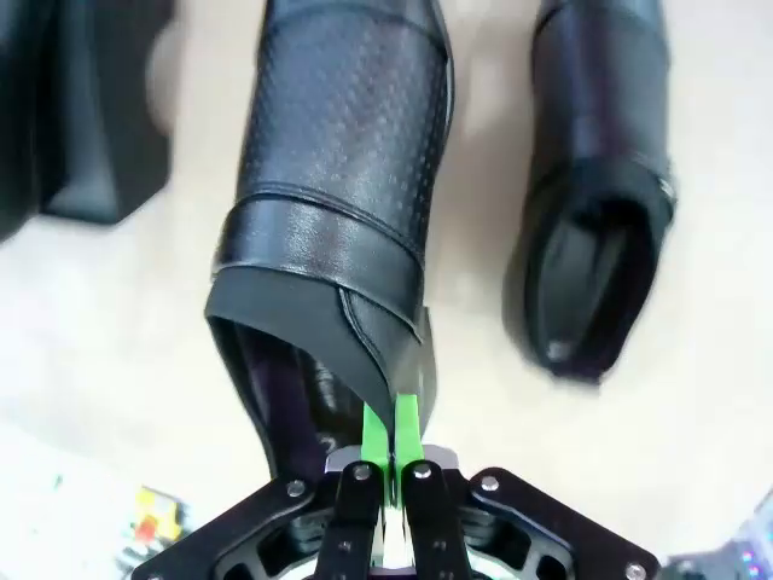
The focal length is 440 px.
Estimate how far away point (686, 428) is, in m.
0.321
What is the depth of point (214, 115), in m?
0.256
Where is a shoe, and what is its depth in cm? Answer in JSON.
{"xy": [318, 314], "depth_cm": 11.4}
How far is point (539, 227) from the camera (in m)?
0.185
